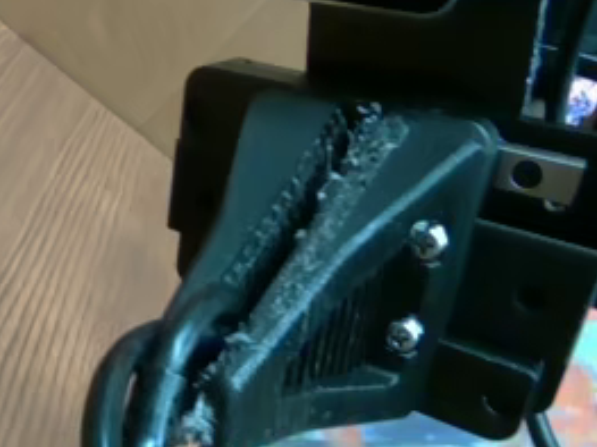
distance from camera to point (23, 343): 20.0 inches
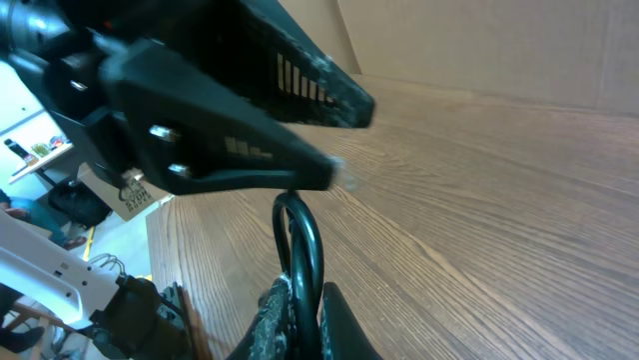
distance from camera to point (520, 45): 22.8 inches
